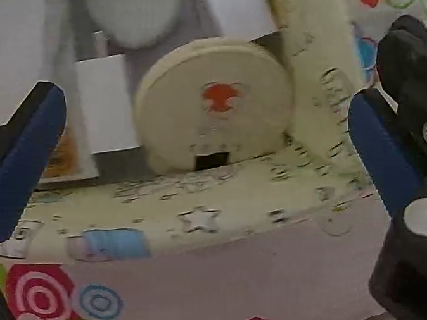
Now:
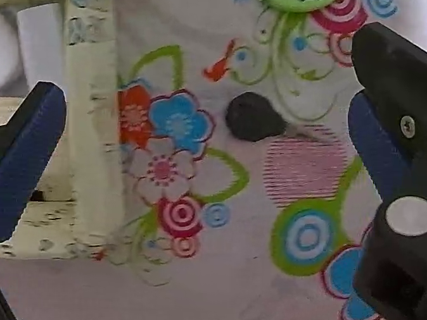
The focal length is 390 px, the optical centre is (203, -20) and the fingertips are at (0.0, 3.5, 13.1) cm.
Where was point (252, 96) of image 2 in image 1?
[407, 18]
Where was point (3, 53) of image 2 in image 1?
out of view
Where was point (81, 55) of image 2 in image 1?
out of view
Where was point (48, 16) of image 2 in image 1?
out of view
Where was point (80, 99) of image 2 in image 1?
[335, 12]
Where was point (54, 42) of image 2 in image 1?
out of view
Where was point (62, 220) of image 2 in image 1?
[296, 172]
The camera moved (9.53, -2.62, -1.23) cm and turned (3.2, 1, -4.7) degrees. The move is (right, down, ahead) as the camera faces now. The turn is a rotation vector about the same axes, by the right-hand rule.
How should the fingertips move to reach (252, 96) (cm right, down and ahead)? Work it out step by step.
Match in image 1: (407, 18)
Lens distortion: too large to triangulate
Depth ≈ 24.2 cm
Right of the camera ≈ 3.1 cm
Down from the camera ≈ 7.5 cm
From the fingertips = (right, down, depth) - fingertips = (3.1, 7.5, 24.2) - (0.0, 3.5, 13.1) = (3.1, 4.0, 11.1) cm
Between the fingers? no
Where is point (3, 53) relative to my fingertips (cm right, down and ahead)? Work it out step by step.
Match in image 1: out of view, so can't triangulate
Depth ≈ 21.6 cm
Right of the camera ≈ -12.4 cm
Down from the camera ≈ 4.5 cm
From the fingertips = (right, down, depth) - fingertips = (-12.4, 4.5, 21.6) - (0.0, 3.5, 13.1) = (-12.4, 1.0, 8.5) cm
Between the fingers? no
